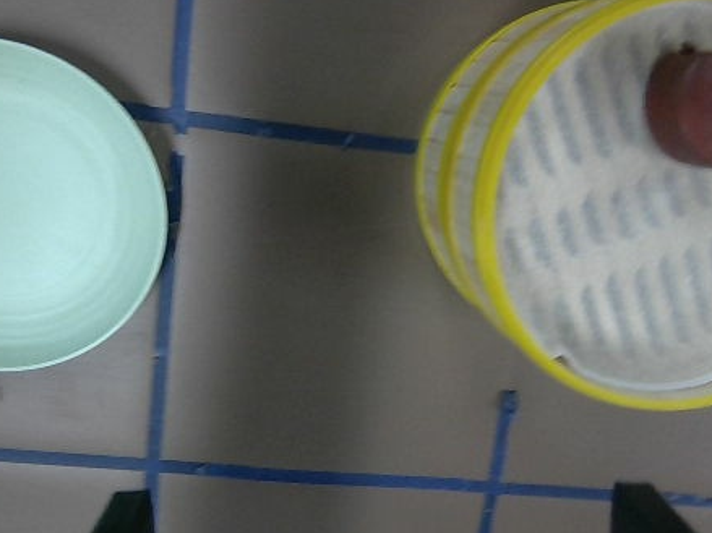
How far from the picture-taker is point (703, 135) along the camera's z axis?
37.5cm

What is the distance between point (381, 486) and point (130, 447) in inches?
7.00

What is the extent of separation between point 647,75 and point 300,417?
305mm

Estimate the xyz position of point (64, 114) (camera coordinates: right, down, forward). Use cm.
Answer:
(-17.4, -9.1, 43.9)

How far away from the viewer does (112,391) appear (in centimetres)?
49.5

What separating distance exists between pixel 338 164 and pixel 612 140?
0.164 metres

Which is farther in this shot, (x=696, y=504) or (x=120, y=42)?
(x=696, y=504)

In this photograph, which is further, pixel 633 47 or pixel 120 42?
pixel 120 42

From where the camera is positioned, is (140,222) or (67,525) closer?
(140,222)

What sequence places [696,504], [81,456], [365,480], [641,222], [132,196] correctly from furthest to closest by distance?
[696,504]
[365,480]
[81,456]
[132,196]
[641,222]

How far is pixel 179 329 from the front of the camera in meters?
0.491

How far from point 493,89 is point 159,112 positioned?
0.201 meters

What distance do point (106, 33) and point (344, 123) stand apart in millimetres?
153

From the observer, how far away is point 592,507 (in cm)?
57.4

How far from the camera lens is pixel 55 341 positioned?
46.4 centimetres

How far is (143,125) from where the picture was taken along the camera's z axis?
452 mm

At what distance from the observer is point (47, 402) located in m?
0.491

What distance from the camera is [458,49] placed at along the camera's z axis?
0.468 metres

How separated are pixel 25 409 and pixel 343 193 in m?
0.253

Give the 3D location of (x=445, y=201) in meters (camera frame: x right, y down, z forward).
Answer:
(0.049, -0.036, 0.420)

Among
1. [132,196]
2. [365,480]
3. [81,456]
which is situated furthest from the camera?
[365,480]

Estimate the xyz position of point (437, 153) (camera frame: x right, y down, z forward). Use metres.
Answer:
(0.047, -0.066, 0.437)

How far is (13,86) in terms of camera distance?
1.412 feet
